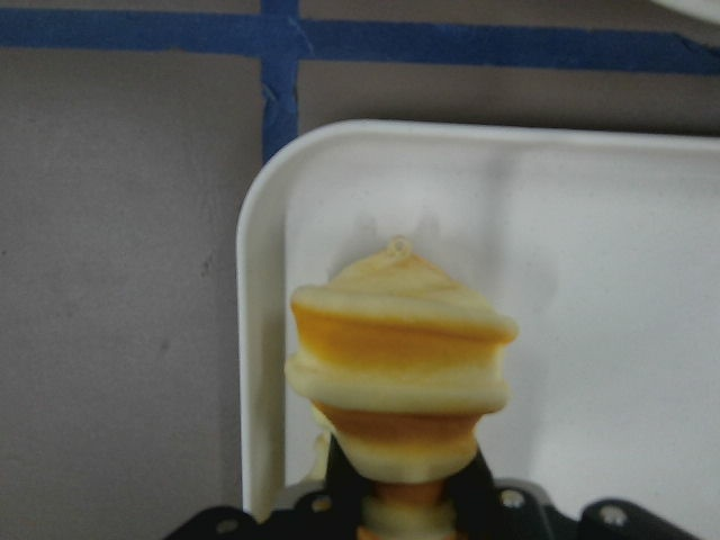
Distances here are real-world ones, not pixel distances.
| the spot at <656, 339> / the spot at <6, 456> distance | 8.6 inches |
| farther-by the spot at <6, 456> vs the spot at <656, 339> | 1.1 inches |
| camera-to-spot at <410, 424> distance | 4.8 inches |
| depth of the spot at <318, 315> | 4.9 inches |
